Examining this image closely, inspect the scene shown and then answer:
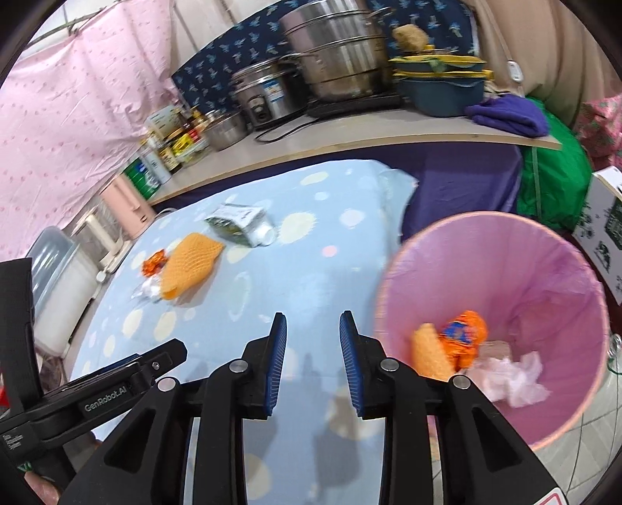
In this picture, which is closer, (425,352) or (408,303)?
(425,352)

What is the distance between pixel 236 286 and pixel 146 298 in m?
0.22

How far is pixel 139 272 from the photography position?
451 mm

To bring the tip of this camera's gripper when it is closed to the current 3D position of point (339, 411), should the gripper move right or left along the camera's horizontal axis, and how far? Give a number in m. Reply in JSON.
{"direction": "right", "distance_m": 0.021}

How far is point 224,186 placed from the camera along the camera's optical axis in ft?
2.02

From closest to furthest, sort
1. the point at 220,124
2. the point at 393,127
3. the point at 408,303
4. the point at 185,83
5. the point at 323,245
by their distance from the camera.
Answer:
the point at 408,303
the point at 323,245
the point at 393,127
the point at 220,124
the point at 185,83

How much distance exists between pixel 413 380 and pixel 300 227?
294mm

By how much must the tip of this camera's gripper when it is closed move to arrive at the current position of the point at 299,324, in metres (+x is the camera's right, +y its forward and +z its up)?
(-0.014, 0.112, -0.028)

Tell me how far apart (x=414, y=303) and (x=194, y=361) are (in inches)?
10.19

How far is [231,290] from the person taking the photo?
305mm

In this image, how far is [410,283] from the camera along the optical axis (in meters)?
0.23

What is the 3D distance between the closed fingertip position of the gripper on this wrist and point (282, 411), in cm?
11.5

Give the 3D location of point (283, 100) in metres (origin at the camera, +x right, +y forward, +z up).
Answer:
(-0.101, 0.701, 0.558)

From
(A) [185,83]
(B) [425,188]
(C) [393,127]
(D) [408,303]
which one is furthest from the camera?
(A) [185,83]

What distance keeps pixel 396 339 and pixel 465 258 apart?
139mm

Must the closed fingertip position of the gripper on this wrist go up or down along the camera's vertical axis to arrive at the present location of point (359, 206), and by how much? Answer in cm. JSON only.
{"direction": "up", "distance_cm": 11.6}

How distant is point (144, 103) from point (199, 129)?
37.6cm

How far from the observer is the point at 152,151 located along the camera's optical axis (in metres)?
0.82

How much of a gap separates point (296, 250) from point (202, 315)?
0.507 ft

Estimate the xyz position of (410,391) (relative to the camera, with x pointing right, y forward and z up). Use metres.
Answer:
(0.030, 0.062, -0.040)

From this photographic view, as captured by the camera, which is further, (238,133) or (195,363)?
(238,133)

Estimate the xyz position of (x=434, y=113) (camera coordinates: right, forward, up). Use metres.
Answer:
(0.273, 0.417, 0.333)

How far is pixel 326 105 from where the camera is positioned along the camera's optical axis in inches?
22.76

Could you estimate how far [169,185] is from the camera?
32.28 inches

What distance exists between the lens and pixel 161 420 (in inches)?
1.88

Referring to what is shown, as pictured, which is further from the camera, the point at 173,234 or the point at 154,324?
the point at 173,234

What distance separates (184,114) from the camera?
92.4 cm
